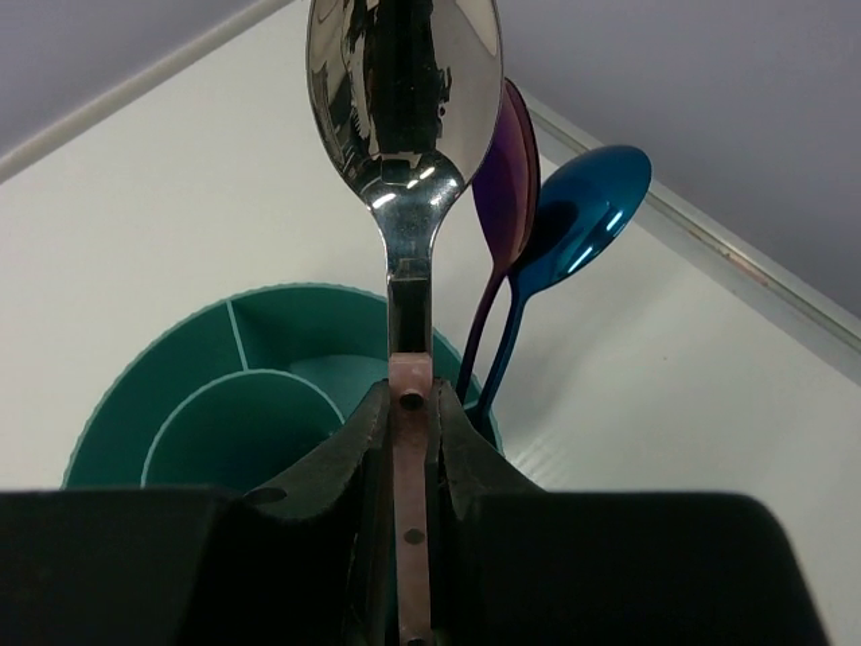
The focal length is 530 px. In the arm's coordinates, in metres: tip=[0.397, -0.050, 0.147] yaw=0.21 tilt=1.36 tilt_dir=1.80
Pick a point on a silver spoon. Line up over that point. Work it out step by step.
Silver spoon: at (405, 73)
Going straight down, the gripper lands at: (414, 395)
Error right in the image ~ 0.008 m
Error up in the image ~ 0.044 m
Image right, in the arm's axes = (cos(yaw), sin(yaw)) = (cos(0.21), sin(0.21)) = (0.978, 0.208)
Image up, in the arm's axes = (-sin(yaw), cos(yaw)) = (-0.208, 0.978)
Move = error right * image right + error up * image up = 0.008 * (0.978, 0.208) + 0.044 * (-0.208, 0.978) = (-0.001, 0.045) m
New position = tip + move = (0.397, -0.050) + (-0.001, 0.045) = (0.396, -0.005) m
Length of the move = sqrt((-0.001)**2 + 0.045**2) = 0.045 m
Lined up before the move (within 0.02 m)? 0.045 >= 0.02, so no
